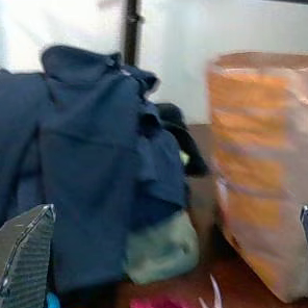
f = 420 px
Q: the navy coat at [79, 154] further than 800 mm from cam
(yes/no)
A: no
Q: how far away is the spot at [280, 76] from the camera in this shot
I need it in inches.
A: Roughly 15.3 in.
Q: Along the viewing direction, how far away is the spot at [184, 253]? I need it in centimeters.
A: I'd say 48.8 cm.
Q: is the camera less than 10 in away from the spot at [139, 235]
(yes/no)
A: no
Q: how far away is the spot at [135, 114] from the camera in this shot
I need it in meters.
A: Estimated at 0.502 m.
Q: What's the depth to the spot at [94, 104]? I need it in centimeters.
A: Around 49.3 cm.
